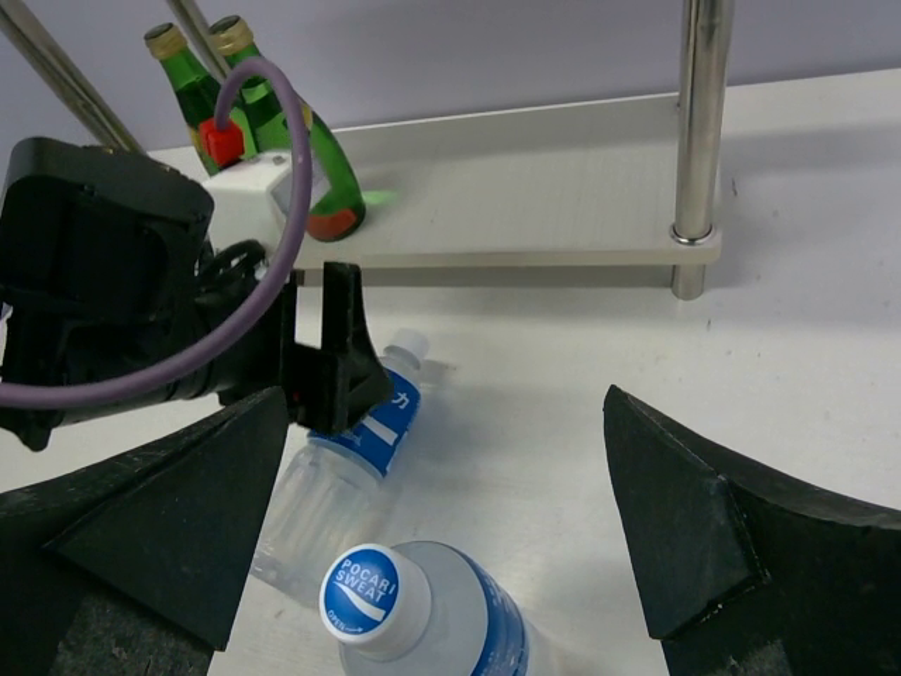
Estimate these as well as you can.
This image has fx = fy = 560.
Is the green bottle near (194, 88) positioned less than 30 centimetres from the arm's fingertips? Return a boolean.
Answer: false
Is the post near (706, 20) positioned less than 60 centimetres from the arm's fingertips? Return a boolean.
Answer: true
